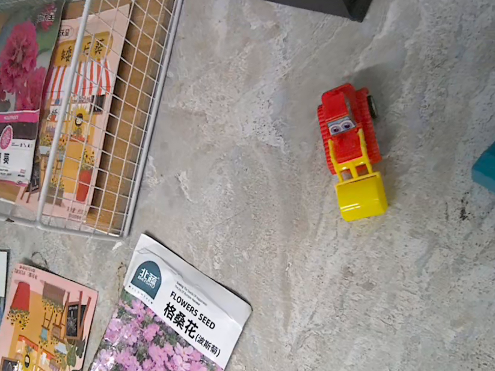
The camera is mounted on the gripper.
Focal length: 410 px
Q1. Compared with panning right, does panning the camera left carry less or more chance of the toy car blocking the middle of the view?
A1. less

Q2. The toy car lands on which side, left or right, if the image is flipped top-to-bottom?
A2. right

